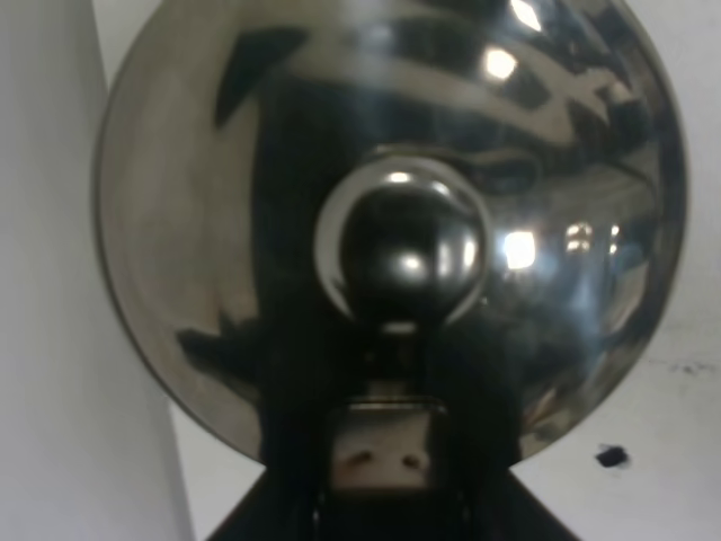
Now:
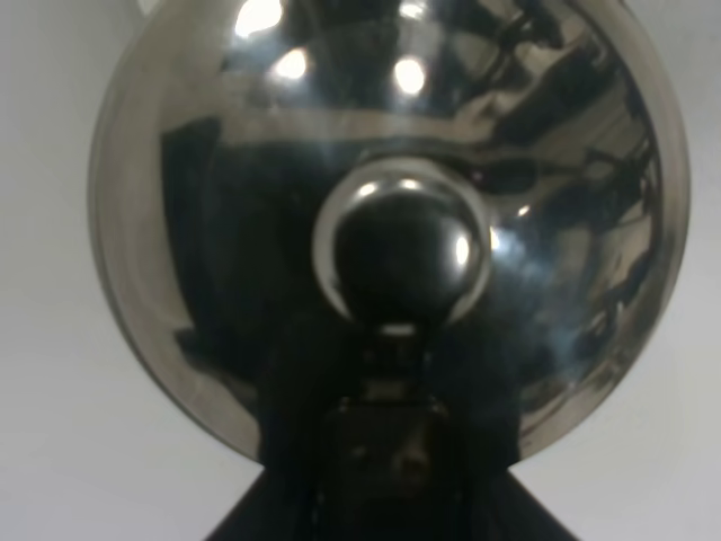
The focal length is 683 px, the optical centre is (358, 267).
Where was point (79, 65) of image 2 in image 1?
out of view
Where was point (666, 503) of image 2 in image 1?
out of view
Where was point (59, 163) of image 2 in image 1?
out of view
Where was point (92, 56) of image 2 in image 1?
out of view
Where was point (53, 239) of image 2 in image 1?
out of view
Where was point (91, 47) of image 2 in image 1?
out of view
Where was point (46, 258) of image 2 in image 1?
out of view
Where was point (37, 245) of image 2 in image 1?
out of view
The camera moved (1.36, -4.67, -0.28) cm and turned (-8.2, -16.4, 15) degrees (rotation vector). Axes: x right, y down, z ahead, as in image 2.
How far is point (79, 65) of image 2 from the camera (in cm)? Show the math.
Same point in image 1: out of view, so can't triangulate
Estimated depth: about 28.1 cm
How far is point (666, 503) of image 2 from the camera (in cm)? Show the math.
Same point in image 1: out of view, so can't triangulate
Estimated depth: about 30.7 cm
